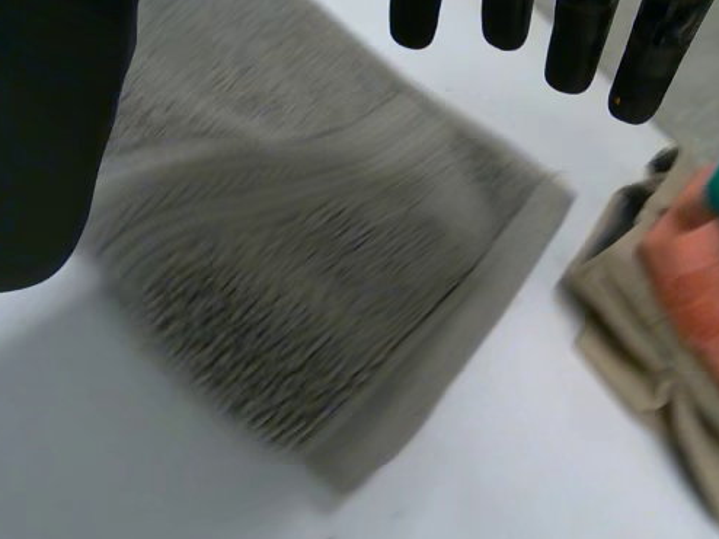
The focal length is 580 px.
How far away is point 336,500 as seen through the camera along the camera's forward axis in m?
0.163

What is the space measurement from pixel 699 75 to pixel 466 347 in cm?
50.7

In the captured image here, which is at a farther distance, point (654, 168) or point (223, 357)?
point (654, 168)

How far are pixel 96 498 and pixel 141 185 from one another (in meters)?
0.095

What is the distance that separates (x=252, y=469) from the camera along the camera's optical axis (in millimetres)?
155

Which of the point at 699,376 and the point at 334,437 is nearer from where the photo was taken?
the point at 334,437

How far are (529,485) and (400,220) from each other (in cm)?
11.5

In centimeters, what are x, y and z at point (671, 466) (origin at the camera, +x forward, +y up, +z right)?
(25.3, -8.9, 14.1)

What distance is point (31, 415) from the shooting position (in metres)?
0.136

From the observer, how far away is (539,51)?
20.22 inches

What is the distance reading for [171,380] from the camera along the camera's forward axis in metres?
0.157

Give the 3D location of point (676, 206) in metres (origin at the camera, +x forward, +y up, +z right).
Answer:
(0.261, 0.030, 0.150)

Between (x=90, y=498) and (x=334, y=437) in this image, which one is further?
(x=334, y=437)

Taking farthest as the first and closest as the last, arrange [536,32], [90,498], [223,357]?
[536,32]
[223,357]
[90,498]

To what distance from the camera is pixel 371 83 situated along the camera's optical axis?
11.93 inches

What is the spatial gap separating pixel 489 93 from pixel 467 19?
10.4 centimetres

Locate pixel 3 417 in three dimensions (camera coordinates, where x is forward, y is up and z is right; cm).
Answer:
(13.3, -3.3, -7.9)

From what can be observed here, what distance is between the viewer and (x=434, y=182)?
10.84 inches

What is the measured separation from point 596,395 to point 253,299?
162 mm

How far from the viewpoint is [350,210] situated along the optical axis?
23.3 centimetres

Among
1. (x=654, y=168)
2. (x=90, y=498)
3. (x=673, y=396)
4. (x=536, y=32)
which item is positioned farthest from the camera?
(x=536, y=32)

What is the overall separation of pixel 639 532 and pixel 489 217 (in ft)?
0.495

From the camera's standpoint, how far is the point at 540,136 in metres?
0.394
